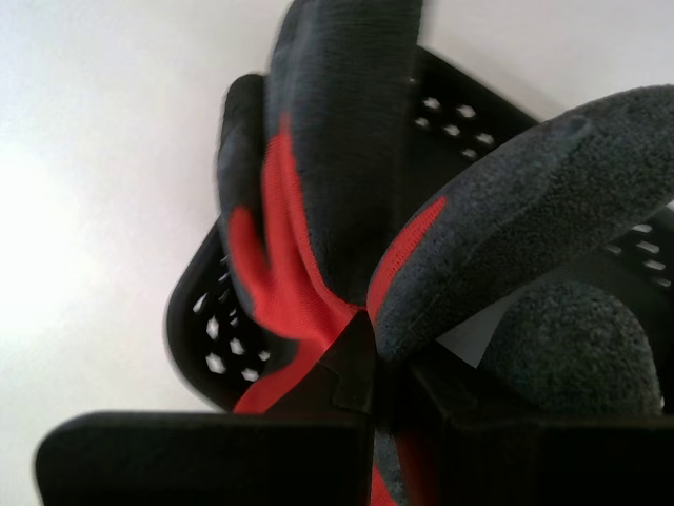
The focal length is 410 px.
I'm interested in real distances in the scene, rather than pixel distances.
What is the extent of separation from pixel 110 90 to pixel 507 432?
21.9cm

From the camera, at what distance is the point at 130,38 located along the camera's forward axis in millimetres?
189

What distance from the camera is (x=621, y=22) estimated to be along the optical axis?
0.179 m

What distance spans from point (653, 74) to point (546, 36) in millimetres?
51

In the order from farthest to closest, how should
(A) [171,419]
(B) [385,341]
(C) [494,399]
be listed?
(B) [385,341] → (C) [494,399] → (A) [171,419]

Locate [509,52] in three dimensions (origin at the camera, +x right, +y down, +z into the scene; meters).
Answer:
(0.074, -0.091, 0.181)

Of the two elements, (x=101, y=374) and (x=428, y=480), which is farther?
(x=101, y=374)

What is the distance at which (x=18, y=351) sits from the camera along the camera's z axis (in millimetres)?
210

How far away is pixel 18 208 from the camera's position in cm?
19.8

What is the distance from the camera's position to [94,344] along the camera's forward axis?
0.209 metres

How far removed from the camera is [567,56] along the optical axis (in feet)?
0.585

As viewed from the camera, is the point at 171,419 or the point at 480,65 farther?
the point at 480,65

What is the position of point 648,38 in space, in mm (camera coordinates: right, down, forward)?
(134, -96, 179)

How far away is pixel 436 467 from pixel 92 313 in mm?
201

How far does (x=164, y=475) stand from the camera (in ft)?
0.117

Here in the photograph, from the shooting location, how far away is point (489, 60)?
0.182 meters

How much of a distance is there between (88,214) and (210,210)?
0.060 m

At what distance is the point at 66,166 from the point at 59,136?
0.014m

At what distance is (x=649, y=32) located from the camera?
0.179 m

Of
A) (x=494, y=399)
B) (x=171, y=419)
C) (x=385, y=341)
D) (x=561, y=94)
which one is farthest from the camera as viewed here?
(x=561, y=94)

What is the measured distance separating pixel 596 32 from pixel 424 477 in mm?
200

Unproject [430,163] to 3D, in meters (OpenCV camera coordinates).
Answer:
(0.042, -0.045, 0.200)

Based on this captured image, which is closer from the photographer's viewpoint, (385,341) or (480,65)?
(385,341)
